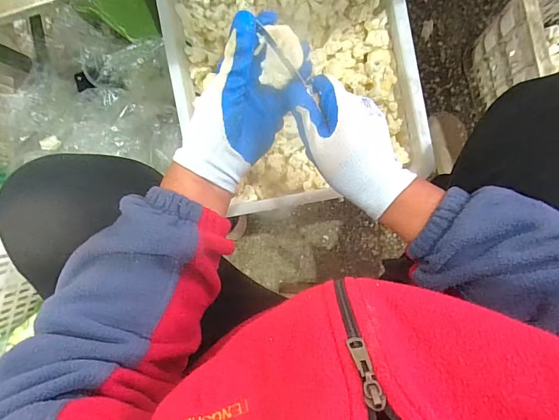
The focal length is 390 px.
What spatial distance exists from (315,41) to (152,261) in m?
0.47

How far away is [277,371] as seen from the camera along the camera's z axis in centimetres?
21.9

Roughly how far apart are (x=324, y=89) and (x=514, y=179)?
22.4 cm

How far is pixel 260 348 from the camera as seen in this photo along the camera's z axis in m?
0.24

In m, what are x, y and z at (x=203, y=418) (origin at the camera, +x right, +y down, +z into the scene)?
(-0.041, 0.111, 0.209)

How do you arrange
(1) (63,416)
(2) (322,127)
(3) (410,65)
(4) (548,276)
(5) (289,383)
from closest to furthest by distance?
(5) (289,383) < (1) (63,416) < (4) (548,276) < (2) (322,127) < (3) (410,65)

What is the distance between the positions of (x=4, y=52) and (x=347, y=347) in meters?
0.94

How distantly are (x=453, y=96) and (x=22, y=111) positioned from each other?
0.88m

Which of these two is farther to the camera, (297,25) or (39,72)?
(39,72)

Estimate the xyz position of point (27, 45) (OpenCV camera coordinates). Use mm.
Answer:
(-544, -355, 845)

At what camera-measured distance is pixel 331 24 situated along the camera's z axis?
2.072 ft

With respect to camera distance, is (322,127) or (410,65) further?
(410,65)

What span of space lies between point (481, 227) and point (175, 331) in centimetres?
26.8

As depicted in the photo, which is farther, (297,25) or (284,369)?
(297,25)

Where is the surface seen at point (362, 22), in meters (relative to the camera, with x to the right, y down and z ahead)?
(0.130, -0.293, 0.613)

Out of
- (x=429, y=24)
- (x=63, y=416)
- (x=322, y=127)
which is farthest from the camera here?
(x=429, y=24)

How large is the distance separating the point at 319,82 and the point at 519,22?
0.43m

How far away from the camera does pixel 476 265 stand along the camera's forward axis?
1.013ft

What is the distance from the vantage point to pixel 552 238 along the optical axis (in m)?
0.30

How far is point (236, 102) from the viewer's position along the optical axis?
0.35 metres

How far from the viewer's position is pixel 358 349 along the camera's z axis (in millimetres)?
201

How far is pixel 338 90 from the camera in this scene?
0.37m

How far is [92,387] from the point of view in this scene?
10.44 inches
